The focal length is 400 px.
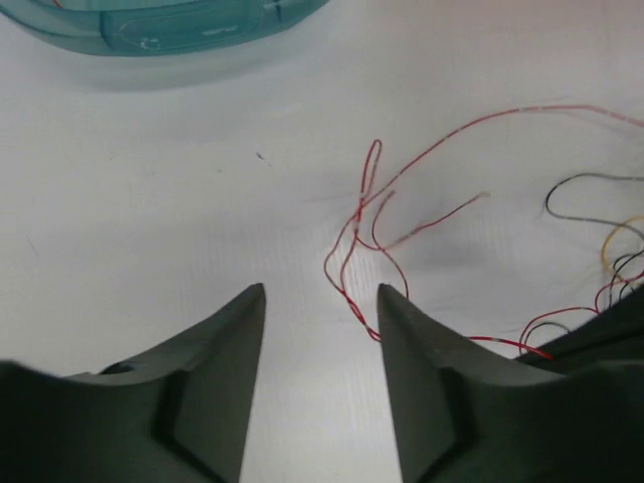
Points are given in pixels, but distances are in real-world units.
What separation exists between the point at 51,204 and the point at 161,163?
9.2cm

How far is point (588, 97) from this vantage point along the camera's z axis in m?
0.315

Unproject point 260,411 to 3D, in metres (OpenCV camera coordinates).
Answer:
(-0.041, 0.127, 0.306)

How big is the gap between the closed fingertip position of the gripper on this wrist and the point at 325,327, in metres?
0.164

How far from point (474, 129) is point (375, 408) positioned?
23.9cm

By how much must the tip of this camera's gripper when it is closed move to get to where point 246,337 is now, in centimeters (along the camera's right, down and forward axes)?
(-1.7, 0.8, -3.8)

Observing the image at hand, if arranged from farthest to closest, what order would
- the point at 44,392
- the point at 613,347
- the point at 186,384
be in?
the point at 613,347 > the point at 186,384 > the point at 44,392

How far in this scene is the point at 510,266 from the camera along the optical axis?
31.1cm

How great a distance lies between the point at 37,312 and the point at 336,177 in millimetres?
256

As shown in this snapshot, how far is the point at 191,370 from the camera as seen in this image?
70mm

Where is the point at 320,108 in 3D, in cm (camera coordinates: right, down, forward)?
(0.6, -11.4, 31.2)

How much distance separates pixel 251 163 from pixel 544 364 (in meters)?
0.240

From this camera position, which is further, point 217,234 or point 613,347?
point 217,234

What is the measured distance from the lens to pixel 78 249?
1.003 feet

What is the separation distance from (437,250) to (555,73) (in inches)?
7.11

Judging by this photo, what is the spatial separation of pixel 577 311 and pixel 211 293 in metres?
0.298

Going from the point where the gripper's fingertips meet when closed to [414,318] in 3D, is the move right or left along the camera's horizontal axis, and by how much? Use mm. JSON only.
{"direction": "right", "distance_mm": 29}

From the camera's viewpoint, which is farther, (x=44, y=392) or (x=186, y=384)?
(x=186, y=384)

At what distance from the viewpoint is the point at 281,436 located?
12.02 inches

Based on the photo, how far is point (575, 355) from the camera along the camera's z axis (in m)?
0.153

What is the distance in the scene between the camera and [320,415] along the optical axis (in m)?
0.306

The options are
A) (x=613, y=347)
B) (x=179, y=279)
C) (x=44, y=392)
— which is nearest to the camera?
(x=44, y=392)

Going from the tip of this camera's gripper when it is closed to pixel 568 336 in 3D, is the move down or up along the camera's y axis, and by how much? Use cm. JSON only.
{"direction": "down", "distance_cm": 1.9}

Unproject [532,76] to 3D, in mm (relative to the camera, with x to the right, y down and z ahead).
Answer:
(184, -144, 315)

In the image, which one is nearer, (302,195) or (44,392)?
(44,392)

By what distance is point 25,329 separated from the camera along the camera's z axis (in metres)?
0.303

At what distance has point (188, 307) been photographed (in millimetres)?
305
